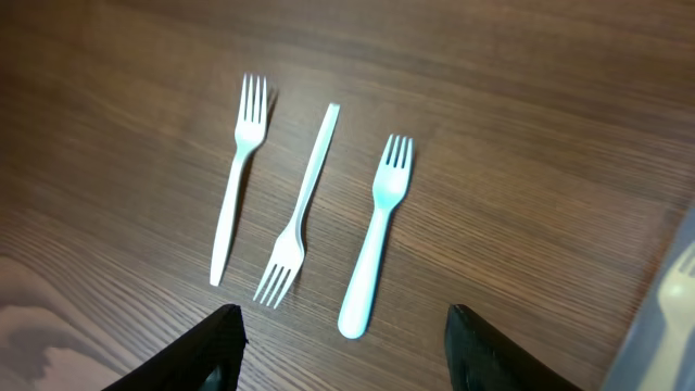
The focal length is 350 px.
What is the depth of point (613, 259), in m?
0.24
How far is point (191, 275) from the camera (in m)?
0.31
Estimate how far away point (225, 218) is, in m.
0.30
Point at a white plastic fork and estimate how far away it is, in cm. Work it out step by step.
Position in the image: (392, 179)
Edge pixels: (350, 338), (403, 136)
Apparent size = √((403 - 350)² + (338 - 136)²) = 209 px
Physical size ≈ 16.2 cm
Depth = focal length × physical size / apparent size = 350 × 16.2 / 209 = 27.1 cm
